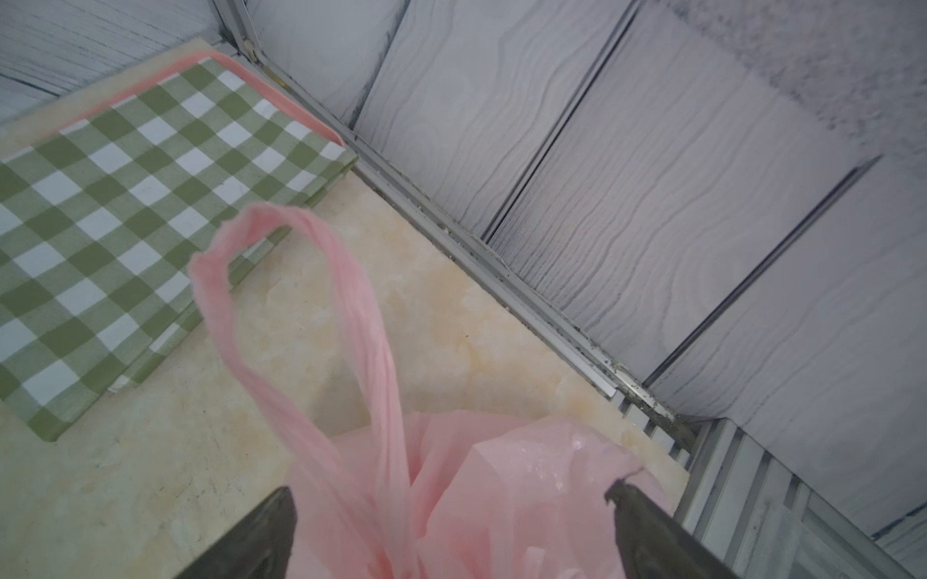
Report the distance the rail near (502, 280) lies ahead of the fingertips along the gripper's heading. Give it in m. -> 0.249
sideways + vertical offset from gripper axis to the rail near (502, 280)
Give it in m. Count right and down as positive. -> [0.044, 0.041]
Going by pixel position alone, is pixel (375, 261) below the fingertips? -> no
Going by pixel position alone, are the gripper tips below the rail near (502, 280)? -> yes
